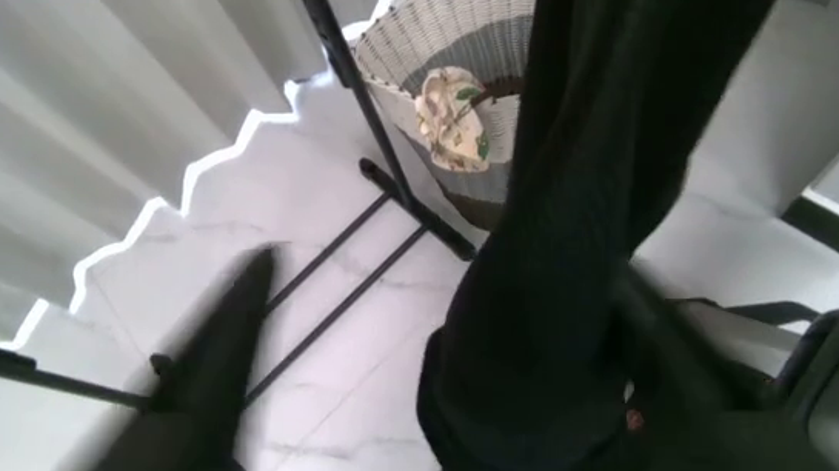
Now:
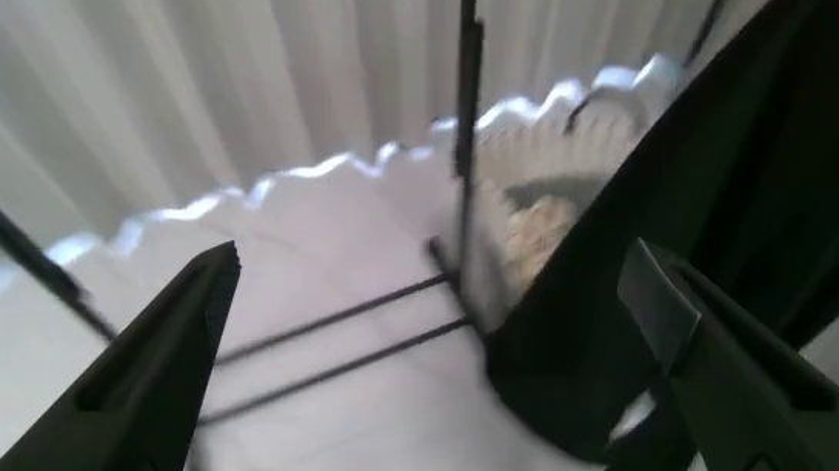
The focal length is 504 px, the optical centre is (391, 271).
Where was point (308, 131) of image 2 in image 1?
[203, 111]
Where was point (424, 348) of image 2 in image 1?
[398, 268]
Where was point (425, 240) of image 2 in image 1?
[358, 162]
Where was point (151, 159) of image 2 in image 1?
[57, 200]
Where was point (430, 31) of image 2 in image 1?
out of view
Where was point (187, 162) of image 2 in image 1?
[95, 188]
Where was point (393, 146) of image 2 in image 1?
[292, 84]
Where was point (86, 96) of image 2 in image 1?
out of view
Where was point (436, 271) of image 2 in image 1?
[378, 191]
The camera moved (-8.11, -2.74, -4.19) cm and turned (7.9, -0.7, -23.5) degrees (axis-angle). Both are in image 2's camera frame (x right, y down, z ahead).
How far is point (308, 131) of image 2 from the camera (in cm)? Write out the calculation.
In image 1: (203, 111)
Lens distortion: small
With the camera's turn undone = (203, 111) rotated by (-7.9, 0.7, 23.5) degrees = (279, 127)
Parallax in x = 279 - 308 = -29 px
Pixels from centre = 279 - 391 = -112 px
Depth = (focal length · move right - pixels from centre · move ahead) / parallax = (504 · (-8.11) - (-112) · (-4.19)) / (-29) = (-4087.44 - 469.28) / (-29) = -4556.72 / (-29) = 157.1 cm
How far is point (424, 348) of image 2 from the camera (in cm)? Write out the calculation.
In image 1: (398, 268)
Lens distortion: small
With the camera's turn undone = (398, 268) rotated by (-7.9, 0.7, 23.5) degrees = (391, 340)
Parallax in x = 391 - 424 = -33 px
Pixels from centre = 391 - 391 = 0 px
Depth = (focal length · move right - pixels from centre · move ahead) / parallax = (504 · (-8.11) - 0 · (-4.19)) / (-33) = (-4087.44 - 0) / (-33) = -4087.44 / (-33) = 123.9 cm
